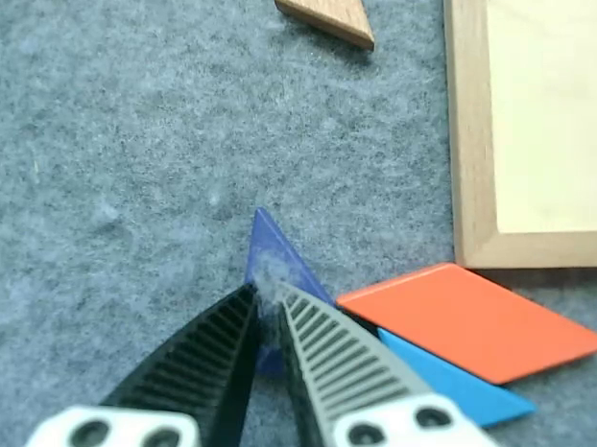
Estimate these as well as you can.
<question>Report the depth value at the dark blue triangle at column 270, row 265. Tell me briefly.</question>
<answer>Maybe 12.4cm.</answer>
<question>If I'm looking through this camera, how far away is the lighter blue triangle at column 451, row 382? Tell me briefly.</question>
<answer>Somewhere near 11.8cm.</answer>
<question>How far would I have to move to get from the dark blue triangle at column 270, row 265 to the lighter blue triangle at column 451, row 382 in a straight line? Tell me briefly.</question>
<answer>I'd say 5.9cm.</answer>
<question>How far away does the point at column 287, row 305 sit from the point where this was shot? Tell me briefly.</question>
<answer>Approximately 11.4cm.</answer>
